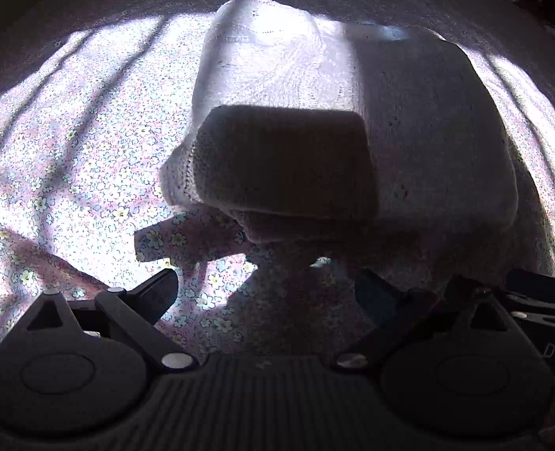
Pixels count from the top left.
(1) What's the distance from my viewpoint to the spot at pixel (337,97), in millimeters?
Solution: Around 181 millimeters.
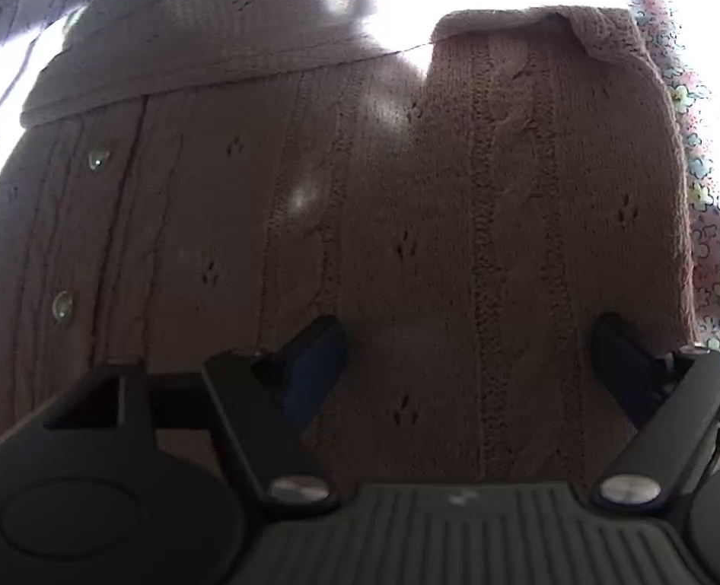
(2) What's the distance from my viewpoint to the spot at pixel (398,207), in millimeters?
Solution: Around 173 millimeters.
